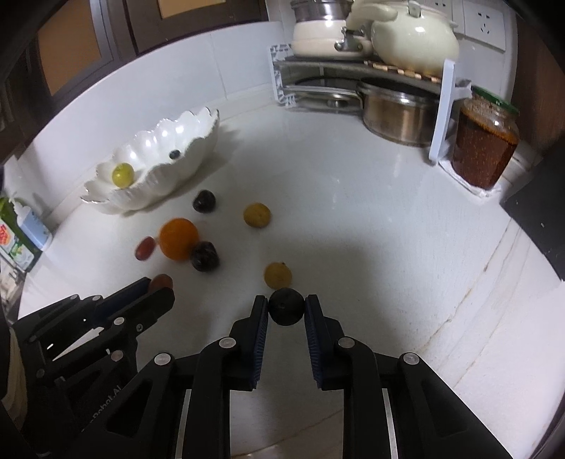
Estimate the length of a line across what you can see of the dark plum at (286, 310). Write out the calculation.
Real size ≈ 2.2 cm
Opposite edges: (286, 287), (286, 326)
Size in pixels = 326 - 287 = 39 px
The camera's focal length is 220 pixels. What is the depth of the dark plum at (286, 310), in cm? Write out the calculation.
Distance from the camera = focal length * real size / size in pixels = 220 * 2.2 / 39 = 12.4 cm
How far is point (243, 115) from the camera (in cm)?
46.7
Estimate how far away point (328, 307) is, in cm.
16.5
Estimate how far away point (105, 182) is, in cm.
30.6
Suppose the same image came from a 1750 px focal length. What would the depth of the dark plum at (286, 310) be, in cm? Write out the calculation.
Distance from the camera = focal length * real size / size in pixels = 1750 * 2.2 / 39 = 98.7 cm
